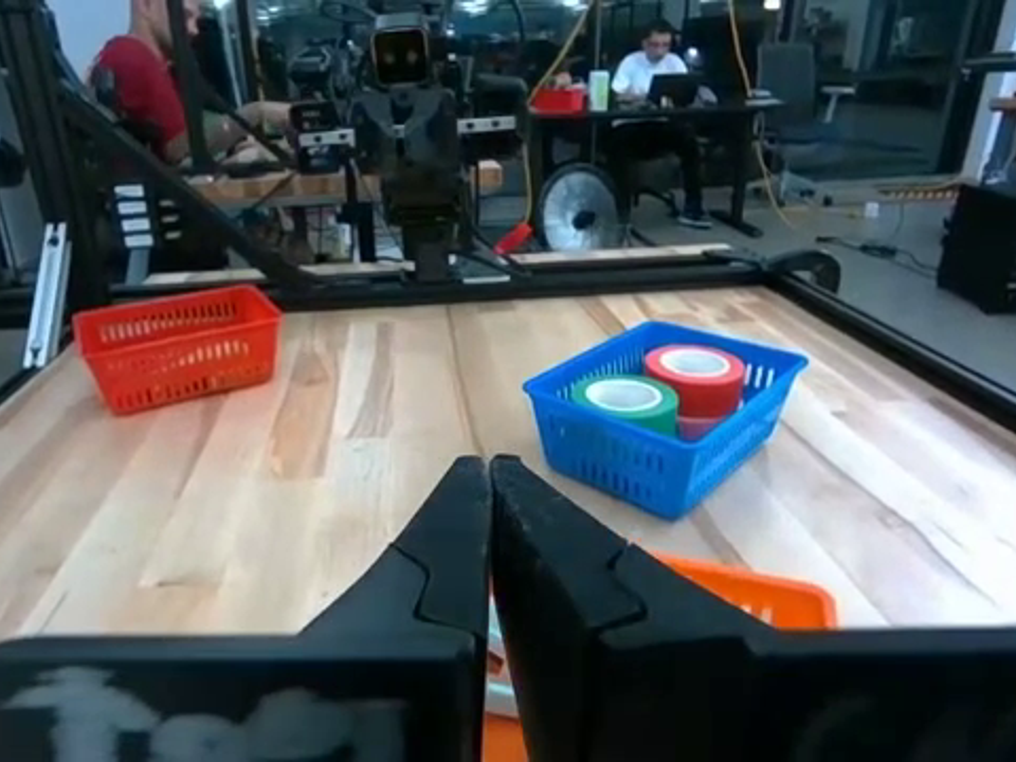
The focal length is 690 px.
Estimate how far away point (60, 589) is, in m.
0.348
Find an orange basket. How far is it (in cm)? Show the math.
Pixel: (180, 348)
Edges: (90, 365), (279, 328)
Size in the image = √((279 - 90)² + (365 - 328)²) = 193 px
True size ≈ 14.0 cm
Distance from the camera = focal length × true size / size in the image = 690 × 14.0 / 193 = 50.1 cm
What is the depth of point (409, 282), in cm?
75.1
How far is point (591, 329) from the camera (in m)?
0.652
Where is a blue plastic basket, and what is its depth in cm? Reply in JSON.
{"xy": [652, 468], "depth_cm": 37.0}
